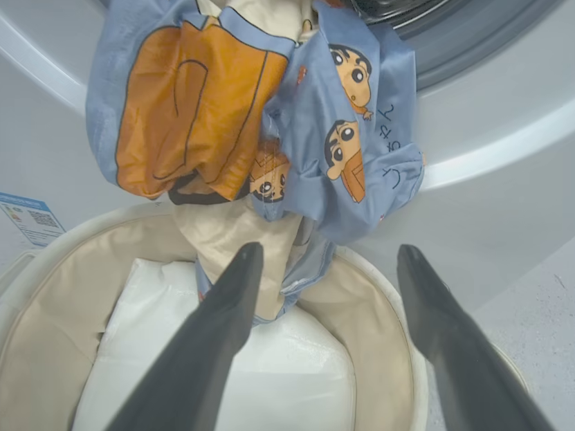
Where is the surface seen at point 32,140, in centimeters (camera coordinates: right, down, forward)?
(-22.0, -6.6, 32.4)

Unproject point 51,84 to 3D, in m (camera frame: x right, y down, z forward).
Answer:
(-0.175, -0.098, 0.275)

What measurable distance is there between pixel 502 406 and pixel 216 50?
217 mm

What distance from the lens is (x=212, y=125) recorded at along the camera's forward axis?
212 millimetres

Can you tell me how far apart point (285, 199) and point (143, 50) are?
0.131 metres

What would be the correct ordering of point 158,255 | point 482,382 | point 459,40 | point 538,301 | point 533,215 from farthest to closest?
point 538,301 > point 158,255 > point 533,215 > point 459,40 > point 482,382

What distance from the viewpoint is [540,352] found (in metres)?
0.482

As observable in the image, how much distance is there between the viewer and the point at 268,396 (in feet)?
1.123

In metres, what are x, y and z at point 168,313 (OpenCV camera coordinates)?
(-0.120, 0.101, 0.368)

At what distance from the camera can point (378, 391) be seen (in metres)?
0.281

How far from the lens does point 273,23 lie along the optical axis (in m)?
0.231

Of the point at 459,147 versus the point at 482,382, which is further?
the point at 459,147

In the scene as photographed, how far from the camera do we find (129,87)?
24.2 centimetres

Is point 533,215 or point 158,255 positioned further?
point 158,255

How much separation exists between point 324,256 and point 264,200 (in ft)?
0.296

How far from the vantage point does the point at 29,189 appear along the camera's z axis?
388 mm

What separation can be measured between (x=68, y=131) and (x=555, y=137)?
380mm

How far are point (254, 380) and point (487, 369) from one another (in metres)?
0.333

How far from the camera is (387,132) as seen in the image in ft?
0.788

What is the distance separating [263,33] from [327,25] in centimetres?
4.1

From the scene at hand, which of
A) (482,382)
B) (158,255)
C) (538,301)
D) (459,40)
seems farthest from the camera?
(538,301)

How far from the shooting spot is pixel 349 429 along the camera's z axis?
0.311m
